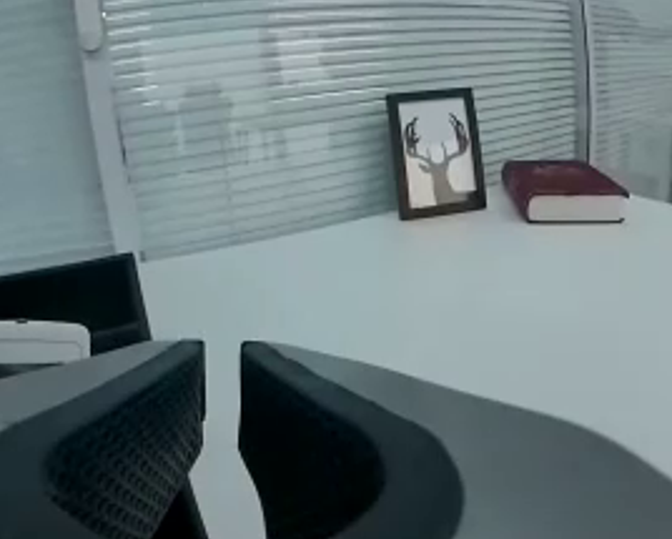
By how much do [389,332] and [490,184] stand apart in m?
0.528

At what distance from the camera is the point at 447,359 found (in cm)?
35.3

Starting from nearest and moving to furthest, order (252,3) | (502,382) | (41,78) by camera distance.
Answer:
(502,382)
(41,78)
(252,3)

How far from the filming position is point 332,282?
0.480m

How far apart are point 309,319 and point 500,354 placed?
18.3 centimetres

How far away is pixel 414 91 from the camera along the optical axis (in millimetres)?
595

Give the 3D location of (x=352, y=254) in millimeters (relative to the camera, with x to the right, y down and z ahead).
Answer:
(23, -20, 545)

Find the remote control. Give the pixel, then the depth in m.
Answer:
(18,349), 0.112 m

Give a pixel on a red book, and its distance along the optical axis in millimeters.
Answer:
(562, 191), 590 millimeters

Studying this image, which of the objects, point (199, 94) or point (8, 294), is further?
point (199, 94)

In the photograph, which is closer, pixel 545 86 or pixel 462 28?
pixel 462 28

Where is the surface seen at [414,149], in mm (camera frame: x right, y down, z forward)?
(135, -189, 614)

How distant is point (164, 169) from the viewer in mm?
488

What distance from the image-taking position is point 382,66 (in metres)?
0.588

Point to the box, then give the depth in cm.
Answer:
(43, 289), 20.2 cm

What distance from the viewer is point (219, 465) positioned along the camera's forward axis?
25.3 cm

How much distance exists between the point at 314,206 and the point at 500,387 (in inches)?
15.73

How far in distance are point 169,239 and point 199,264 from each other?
65mm

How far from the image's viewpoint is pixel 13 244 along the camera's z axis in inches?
16.79

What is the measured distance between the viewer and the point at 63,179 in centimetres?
42.6
